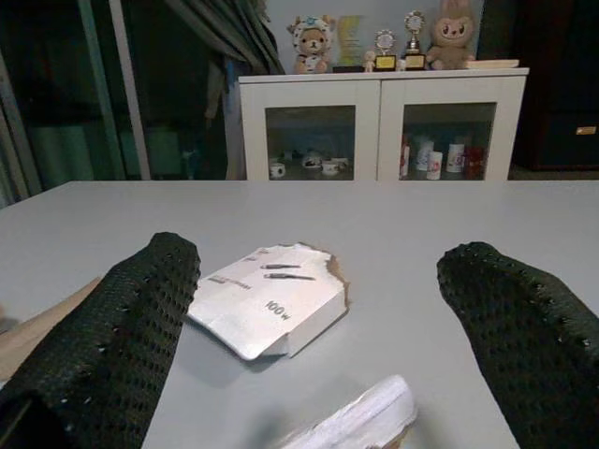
Tell me the distance from the viewpoint to the spot at x=328, y=89.
Answer: 96.5 centimeters
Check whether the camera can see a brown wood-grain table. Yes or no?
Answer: no
Distance of the spot at x=350, y=251 from the lens?
Answer: 40.5 centimeters
what depth is the white box at
Not visible? Then just say "None".
Answer: 27.6 centimeters
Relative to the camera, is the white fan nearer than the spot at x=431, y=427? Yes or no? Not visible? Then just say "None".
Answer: None
